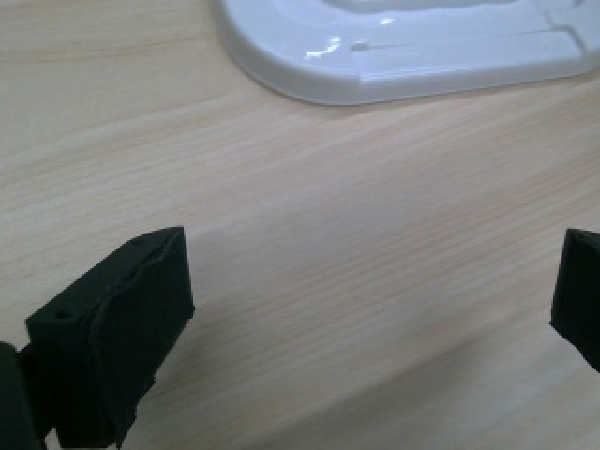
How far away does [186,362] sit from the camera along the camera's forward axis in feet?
0.352

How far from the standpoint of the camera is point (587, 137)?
0.483 feet

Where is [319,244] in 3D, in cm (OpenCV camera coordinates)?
(0.6, 0.6, 12.3)

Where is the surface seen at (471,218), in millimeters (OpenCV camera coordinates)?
(57, -2, 130)

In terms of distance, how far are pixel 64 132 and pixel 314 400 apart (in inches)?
4.35

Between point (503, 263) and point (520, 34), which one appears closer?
point (503, 263)

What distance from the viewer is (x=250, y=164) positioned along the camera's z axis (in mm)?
133

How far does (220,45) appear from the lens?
5.99 inches

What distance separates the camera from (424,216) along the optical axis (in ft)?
0.424

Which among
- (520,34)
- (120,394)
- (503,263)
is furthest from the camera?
(520,34)

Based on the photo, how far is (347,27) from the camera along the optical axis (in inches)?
5.70

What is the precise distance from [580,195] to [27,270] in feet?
0.576

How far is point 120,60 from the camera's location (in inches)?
5.76

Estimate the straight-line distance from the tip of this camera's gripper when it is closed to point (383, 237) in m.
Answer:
0.015

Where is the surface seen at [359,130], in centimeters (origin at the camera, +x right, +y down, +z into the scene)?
(2.1, -3.3, 14.1)

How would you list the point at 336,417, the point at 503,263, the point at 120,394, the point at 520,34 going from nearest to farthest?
the point at 120,394 < the point at 336,417 < the point at 503,263 < the point at 520,34

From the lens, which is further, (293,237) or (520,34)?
(520,34)

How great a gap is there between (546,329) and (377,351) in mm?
53

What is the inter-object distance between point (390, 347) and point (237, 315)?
0.142 ft

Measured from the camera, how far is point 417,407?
106 mm

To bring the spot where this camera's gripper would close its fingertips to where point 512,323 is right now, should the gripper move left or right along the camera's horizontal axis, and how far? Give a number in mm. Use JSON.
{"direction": "right", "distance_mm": 44}

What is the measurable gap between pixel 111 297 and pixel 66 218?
0.066 m

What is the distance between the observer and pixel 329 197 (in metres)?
0.130

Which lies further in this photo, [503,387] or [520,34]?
[520,34]

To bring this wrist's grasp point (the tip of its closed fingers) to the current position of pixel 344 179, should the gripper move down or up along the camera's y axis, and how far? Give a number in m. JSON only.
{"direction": "up", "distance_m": 0.023}

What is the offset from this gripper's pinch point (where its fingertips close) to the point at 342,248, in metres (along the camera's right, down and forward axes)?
(-0.007, 0.000, 0.011)
